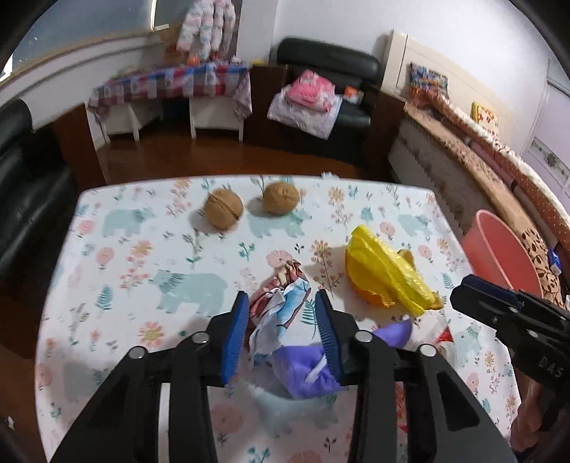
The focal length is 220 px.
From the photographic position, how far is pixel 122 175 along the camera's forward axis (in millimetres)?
1046

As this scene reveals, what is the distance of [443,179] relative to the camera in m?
0.727

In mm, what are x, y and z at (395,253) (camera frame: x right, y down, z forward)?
(97, 10, 174)

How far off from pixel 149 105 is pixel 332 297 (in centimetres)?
196.9

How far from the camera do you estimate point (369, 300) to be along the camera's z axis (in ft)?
0.551

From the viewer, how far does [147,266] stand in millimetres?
167

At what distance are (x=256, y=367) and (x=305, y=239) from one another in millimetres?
126

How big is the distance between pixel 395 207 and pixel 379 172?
122.9cm

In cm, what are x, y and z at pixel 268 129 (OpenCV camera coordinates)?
(-9.0, -68.4, 121.7)

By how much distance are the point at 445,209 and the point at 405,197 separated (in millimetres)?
651

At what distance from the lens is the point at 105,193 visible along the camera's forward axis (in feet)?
0.672

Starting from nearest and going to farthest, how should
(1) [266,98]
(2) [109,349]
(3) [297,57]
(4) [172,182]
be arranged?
(2) [109,349], (4) [172,182], (1) [266,98], (3) [297,57]

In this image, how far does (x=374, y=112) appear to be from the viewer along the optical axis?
104.0cm

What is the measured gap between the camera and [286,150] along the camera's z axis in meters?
1.315

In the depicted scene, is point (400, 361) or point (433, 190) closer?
point (400, 361)

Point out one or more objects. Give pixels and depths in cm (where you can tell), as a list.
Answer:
- bed (499,171)
- purple wrapper (303,370): 11.4 cm
- floral tablecloth (124,285): 15.2 cm
- crumpled printed wrapper (280,306): 14.1 cm

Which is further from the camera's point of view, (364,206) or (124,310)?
(364,206)

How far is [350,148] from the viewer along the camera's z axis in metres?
1.231
